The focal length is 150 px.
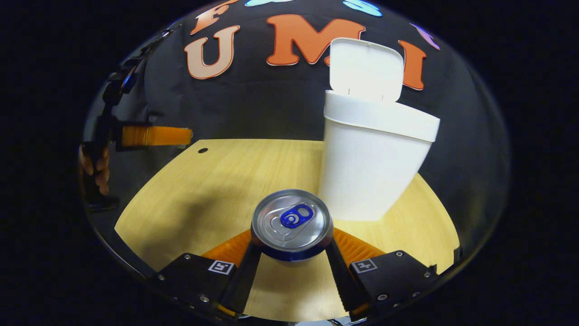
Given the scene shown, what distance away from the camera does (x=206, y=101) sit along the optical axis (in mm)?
541

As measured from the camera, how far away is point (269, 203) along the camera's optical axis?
0.112 m

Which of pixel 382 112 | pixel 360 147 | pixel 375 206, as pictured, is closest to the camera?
pixel 382 112

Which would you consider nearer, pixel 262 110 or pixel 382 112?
pixel 382 112

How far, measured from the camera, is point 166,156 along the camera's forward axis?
60.3 centimetres

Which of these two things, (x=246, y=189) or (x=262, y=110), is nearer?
(x=246, y=189)

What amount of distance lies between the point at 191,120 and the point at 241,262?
821 millimetres

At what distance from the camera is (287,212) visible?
4.17 inches

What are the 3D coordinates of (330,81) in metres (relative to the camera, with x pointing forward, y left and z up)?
(0.291, -0.100, 0.243)

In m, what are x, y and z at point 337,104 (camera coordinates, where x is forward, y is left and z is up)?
(0.176, -0.066, 0.099)

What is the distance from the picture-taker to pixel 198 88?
480 millimetres

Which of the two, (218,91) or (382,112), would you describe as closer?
(382,112)

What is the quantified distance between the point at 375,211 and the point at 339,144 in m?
0.206

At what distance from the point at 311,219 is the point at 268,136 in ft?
2.048

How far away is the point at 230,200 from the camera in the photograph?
37.0 centimetres

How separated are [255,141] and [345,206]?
55.0 centimetres

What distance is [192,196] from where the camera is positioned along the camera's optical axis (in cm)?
37.1

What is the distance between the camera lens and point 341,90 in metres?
0.299

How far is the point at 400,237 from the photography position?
242 millimetres

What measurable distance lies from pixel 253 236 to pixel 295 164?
1.368 feet

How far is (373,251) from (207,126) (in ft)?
2.757

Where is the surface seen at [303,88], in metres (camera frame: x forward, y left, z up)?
(0.468, -0.048, 0.333)

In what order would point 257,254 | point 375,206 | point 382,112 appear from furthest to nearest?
point 375,206, point 382,112, point 257,254
